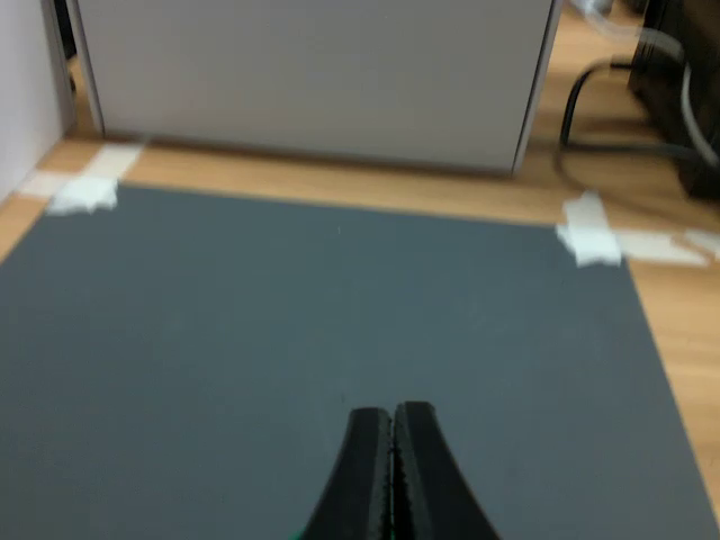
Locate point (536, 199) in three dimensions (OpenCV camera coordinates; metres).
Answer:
(0.135, -0.054, 0.528)

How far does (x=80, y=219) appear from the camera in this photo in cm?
47.2

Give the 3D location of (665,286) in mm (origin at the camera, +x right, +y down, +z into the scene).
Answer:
(200, 11, 453)

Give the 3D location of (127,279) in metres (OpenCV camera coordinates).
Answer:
(-0.144, 0.006, 0.426)

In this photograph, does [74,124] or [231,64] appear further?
[74,124]

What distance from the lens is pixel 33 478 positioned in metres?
0.31

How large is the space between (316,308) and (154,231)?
135 millimetres

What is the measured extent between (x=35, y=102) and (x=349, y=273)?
27.7 cm

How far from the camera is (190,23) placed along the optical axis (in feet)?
1.65

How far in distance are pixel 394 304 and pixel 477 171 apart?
18.8 centimetres

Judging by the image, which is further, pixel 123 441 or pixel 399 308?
pixel 399 308

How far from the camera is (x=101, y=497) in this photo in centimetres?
30.7

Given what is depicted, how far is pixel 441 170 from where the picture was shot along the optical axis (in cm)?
55.6

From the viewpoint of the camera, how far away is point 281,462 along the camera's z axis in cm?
32.7

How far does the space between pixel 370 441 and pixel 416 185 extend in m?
0.40

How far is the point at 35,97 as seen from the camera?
0.51 metres

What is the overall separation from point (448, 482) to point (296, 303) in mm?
286

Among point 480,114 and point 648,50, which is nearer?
point 480,114

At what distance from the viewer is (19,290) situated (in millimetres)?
412

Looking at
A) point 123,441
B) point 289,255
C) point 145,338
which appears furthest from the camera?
point 289,255

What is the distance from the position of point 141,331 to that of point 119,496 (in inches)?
4.22

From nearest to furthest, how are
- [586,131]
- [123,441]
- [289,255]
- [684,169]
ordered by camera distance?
[123,441] → [289,255] → [684,169] → [586,131]

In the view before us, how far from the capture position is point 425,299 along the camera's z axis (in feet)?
1.40
